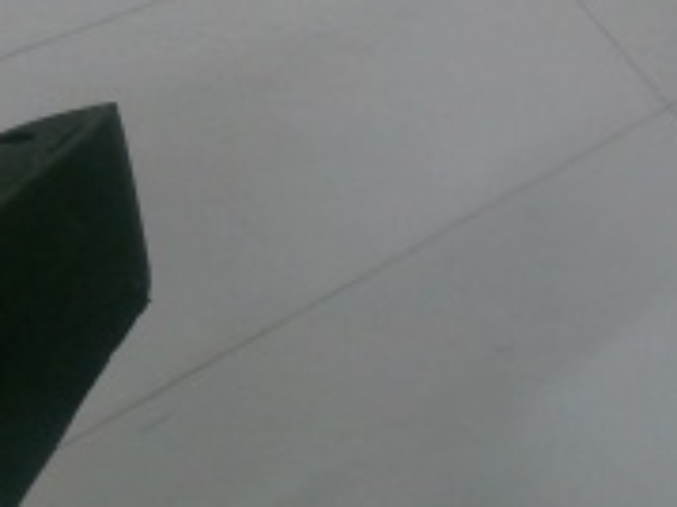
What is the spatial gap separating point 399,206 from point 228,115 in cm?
4.7

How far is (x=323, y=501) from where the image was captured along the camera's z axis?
0.169 meters

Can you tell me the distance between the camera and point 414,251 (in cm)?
19.2

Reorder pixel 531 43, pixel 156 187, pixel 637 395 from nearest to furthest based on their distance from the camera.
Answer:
1. pixel 637 395
2. pixel 156 187
3. pixel 531 43

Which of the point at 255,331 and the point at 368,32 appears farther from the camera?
the point at 368,32

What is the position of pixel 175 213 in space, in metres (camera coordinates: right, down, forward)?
(-0.035, -0.009, 0.195)

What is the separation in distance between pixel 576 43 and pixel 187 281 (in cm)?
12.0

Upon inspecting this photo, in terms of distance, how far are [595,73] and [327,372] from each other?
10.8cm

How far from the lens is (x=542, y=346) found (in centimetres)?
18.2

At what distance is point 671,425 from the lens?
0.174 metres

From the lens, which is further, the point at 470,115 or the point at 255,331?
the point at 470,115

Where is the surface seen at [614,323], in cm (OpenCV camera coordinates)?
(6.4, 1.6, 18.4)

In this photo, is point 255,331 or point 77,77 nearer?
point 255,331

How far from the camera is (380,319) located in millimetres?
185

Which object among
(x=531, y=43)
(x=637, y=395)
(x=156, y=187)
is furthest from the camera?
(x=531, y=43)

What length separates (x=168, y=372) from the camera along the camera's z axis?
180 millimetres

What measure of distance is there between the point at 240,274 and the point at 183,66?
0.058 m

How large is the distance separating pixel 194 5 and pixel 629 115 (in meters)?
0.117

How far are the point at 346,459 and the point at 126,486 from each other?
0.136 ft

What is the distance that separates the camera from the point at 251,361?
7.11 inches

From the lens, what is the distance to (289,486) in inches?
6.69

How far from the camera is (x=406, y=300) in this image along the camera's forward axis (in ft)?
0.612

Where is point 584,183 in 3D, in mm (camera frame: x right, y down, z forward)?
(62, -18, 199)
